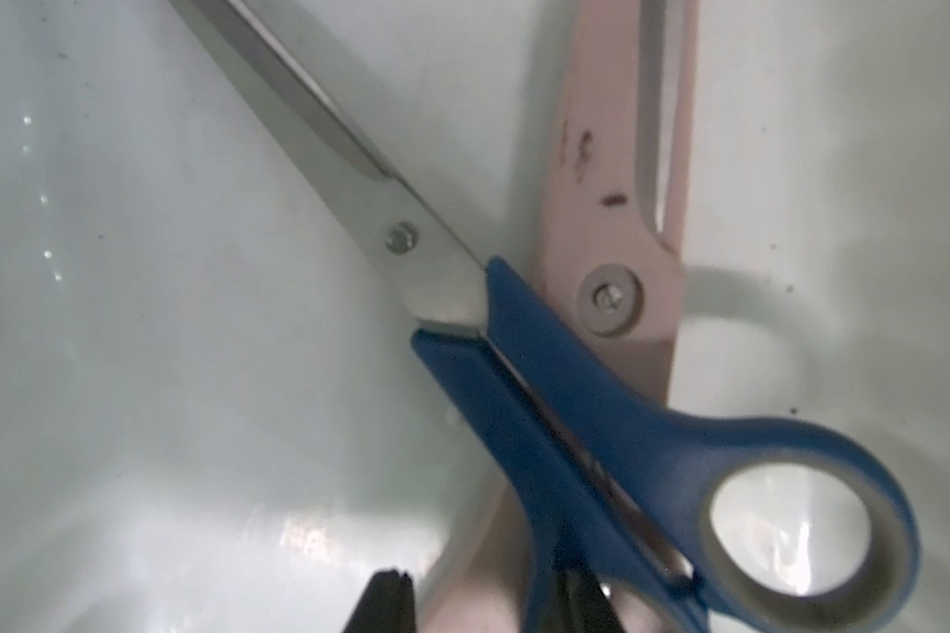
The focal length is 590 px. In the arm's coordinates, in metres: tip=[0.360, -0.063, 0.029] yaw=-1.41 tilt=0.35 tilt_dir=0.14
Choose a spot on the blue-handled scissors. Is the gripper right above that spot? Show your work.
Blue-handled scissors: pixel (518, 371)
Where the gripper would land: (482, 589)
Gap right in the image ≈ 0.006 m
Gap up in the image ≈ 0.036 m
Image right, in the arm's axes = (cos(yaw), sin(yaw)) = (cos(-1.41), sin(-1.41)) = (0.160, -0.987)
Image up, in the arm's axes = (-sin(yaw), cos(yaw)) = (0.987, 0.160)
Move = gap right × image right + gap up × image up = 0.006 × (0.160, -0.987) + 0.036 × (0.987, 0.160) = (0.036, 0.000) m
Target = tip + move = (0.360, -0.063) + (0.036, 0.000) = (0.396, -0.063) m
Distance to move = √(0.036² + 0.000²) = 0.036 m
Lined up (within 0.02 m)? 0.036 ≥ 0.02, so no
